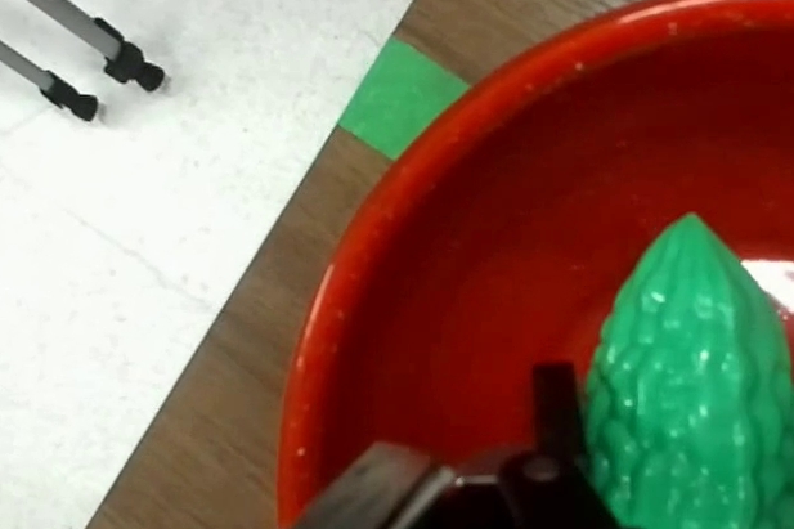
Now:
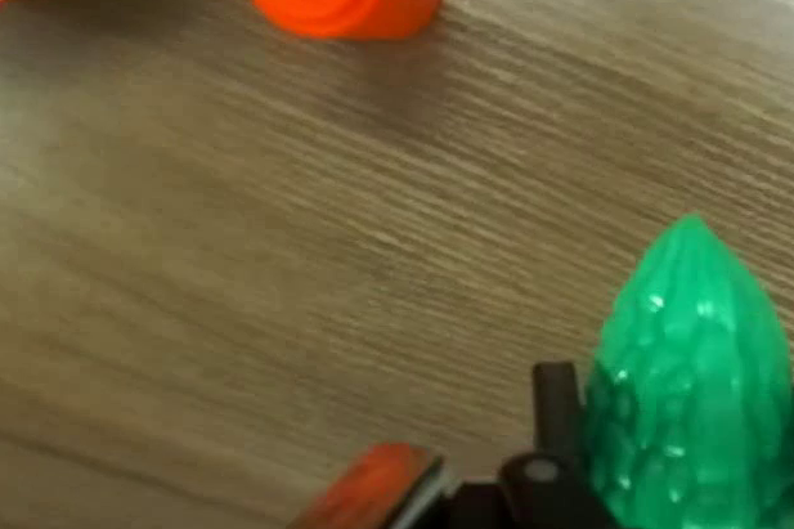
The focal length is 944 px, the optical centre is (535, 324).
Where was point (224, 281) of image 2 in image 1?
out of view
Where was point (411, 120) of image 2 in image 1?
out of view
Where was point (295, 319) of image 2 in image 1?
out of view
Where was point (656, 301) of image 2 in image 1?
moved
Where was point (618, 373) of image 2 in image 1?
moved
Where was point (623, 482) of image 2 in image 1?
moved
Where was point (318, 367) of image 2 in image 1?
out of view
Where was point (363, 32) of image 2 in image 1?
out of view
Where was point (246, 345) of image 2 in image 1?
out of view
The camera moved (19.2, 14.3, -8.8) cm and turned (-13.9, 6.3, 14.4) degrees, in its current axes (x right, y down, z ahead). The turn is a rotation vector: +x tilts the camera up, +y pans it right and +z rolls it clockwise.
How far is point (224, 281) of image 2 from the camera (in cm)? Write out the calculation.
Match in image 1: out of view, so can't triangulate
Depth ≈ 32.7 cm
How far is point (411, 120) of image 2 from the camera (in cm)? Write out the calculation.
Match in image 1: out of view, so can't triangulate
Depth ≈ 30.9 cm
